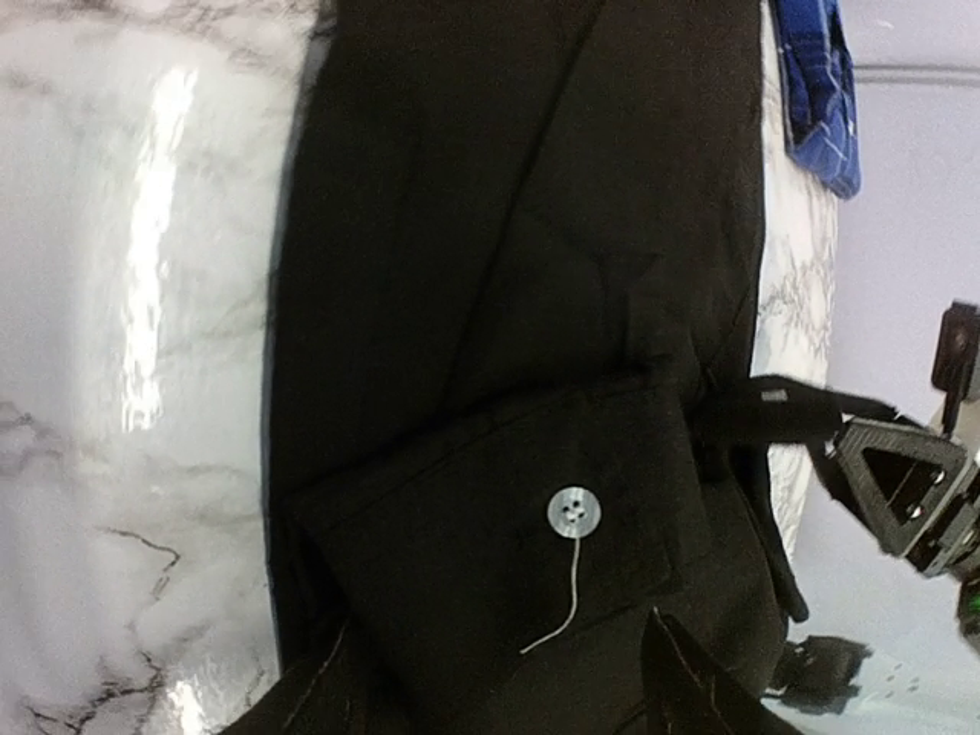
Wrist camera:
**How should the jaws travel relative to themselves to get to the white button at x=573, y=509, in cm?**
1.6 centimeters to the right, 1.3 centimeters up and 2.9 centimeters forward

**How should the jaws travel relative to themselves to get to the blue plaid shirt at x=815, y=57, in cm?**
23.0 centimeters to the right, 18.4 centimeters up and 29.1 centimeters forward

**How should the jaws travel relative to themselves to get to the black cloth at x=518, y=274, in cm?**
0.3 centimeters to the right, 5.9 centimeters up and 5.5 centimeters forward

